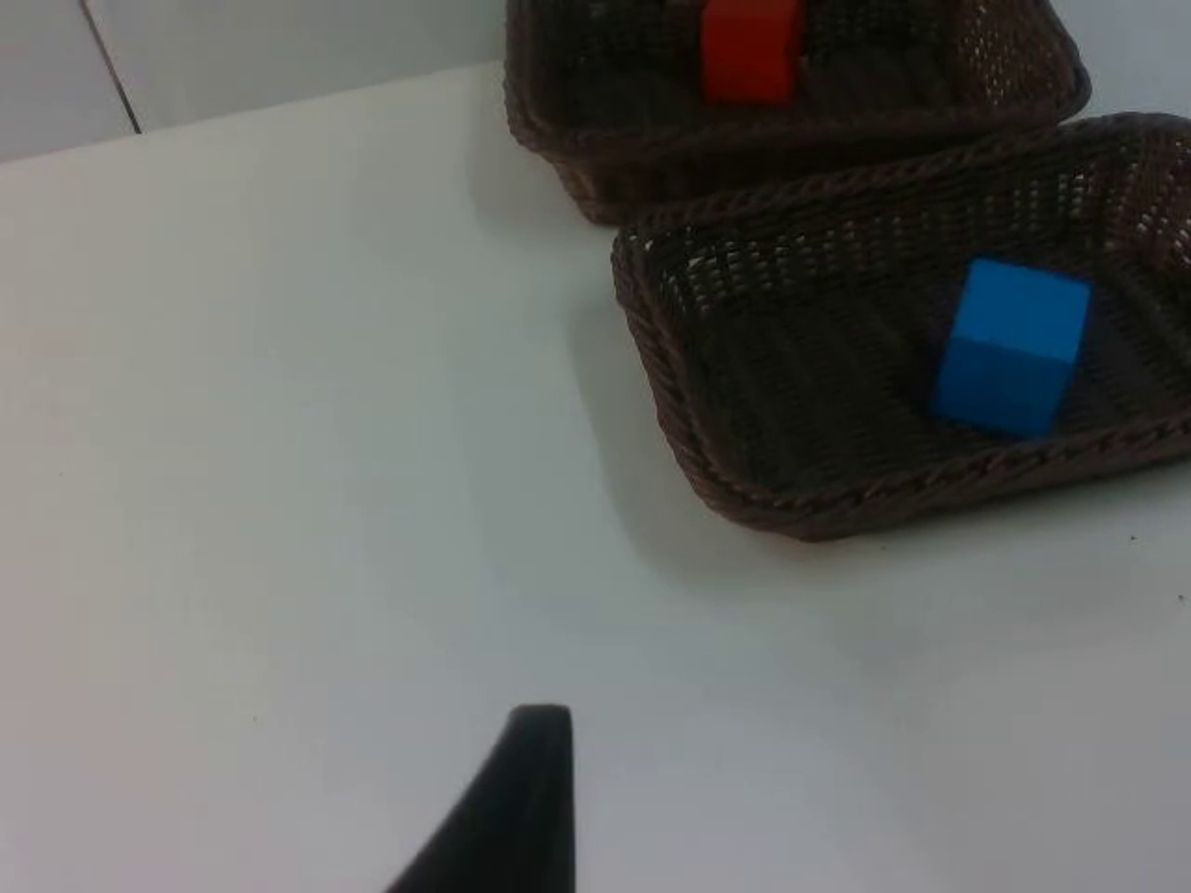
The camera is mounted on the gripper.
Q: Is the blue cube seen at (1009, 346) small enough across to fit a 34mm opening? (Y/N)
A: N
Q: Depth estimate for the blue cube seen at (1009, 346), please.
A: approx. 464mm
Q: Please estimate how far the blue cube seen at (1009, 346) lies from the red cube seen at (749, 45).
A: approx. 265mm
